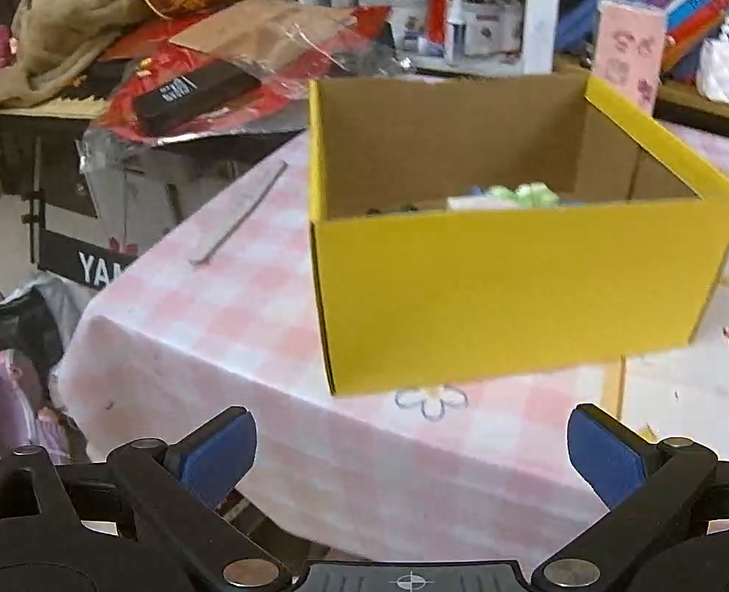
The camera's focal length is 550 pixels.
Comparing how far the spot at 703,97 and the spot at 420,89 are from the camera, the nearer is the spot at 420,89.
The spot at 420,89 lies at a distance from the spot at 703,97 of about 49.4 centimeters.
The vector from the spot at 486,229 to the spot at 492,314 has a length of 5.6 centimeters.
